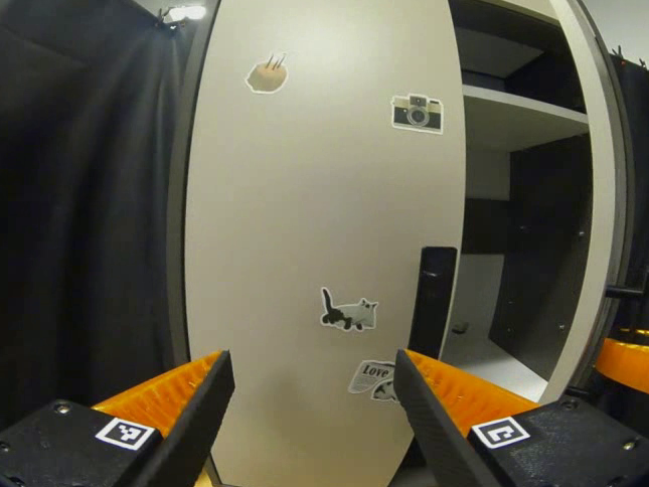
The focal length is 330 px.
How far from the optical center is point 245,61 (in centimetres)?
24.3

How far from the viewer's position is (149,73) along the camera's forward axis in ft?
2.132

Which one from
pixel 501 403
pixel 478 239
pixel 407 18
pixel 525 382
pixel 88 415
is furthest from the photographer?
pixel 478 239

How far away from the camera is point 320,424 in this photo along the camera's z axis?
1.035 feet

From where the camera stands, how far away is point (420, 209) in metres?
0.275

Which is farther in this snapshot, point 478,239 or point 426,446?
point 478,239

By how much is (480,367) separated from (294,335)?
37.9cm

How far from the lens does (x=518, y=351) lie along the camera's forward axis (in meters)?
0.484

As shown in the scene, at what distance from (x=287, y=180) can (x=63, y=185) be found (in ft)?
1.745

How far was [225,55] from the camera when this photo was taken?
241mm

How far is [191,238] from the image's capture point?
0.273 meters

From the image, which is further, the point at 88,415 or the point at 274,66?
the point at 274,66

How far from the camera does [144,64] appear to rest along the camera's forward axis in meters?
0.619

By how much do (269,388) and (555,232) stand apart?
475 mm

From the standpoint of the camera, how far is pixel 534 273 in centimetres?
46.8

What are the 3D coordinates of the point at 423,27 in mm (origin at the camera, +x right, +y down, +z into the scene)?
(102, -240, 241)

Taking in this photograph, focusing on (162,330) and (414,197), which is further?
(162,330)

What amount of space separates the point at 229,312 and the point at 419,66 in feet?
1.041

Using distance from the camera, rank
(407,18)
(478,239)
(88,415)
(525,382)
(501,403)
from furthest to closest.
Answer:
(478,239), (525,382), (407,18), (501,403), (88,415)

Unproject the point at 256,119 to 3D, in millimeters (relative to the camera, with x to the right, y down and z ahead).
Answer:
(-59, -122, 255)

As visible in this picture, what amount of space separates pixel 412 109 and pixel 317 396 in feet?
1.104

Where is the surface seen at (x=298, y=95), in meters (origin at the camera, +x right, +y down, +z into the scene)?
(-0.022, -0.146, 0.252)

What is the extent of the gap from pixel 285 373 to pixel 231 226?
0.572ft
